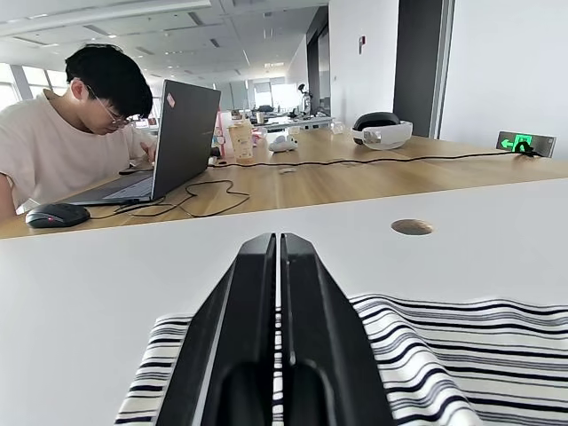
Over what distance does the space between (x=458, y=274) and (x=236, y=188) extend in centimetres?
48.5

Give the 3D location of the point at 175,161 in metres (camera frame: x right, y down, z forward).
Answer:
(-0.251, -0.152, 0.609)

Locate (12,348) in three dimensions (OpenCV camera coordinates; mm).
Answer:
(-229, 101, 220)

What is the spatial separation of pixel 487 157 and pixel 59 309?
84.2 centimetres

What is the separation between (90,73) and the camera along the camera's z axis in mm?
720

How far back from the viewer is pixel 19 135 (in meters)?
0.679

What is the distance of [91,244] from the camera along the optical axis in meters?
0.400

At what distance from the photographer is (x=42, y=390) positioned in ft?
0.597

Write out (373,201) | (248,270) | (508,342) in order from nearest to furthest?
(248,270) < (508,342) < (373,201)

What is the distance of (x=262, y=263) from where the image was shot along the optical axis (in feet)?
0.238

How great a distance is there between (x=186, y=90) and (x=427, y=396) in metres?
0.611

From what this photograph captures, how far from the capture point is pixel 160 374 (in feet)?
0.610

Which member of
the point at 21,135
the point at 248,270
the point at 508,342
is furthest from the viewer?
the point at 21,135

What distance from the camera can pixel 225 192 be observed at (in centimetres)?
59.9

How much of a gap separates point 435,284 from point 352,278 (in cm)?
7.2

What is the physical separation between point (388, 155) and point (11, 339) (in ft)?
2.675

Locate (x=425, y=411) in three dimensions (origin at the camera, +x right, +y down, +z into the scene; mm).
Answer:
(72, 95, 139)

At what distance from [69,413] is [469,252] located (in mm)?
362

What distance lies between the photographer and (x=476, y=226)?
0.337 m

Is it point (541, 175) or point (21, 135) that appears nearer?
point (541, 175)

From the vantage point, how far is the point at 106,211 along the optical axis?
21.76 inches

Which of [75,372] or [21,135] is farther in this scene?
[21,135]

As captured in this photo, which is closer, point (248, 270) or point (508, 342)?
point (248, 270)
